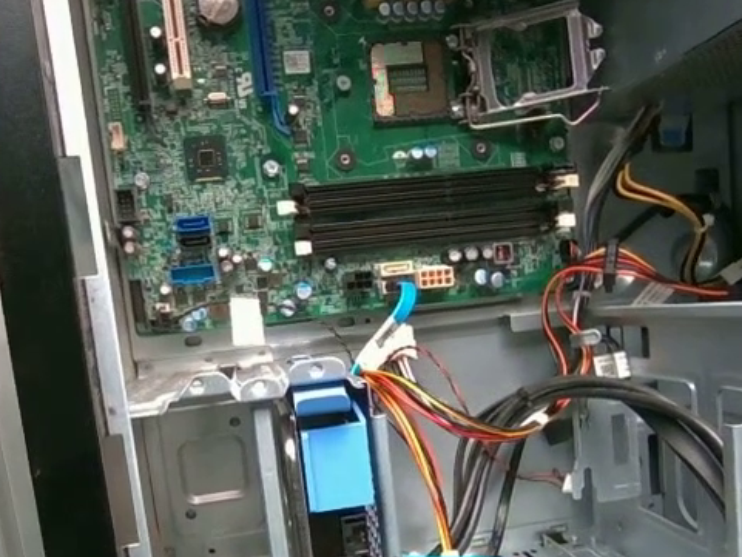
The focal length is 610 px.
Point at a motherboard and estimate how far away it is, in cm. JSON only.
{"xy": [307, 164], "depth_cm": 32.2}
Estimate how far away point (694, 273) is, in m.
0.357
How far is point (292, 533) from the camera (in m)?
0.204
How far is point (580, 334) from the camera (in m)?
0.324
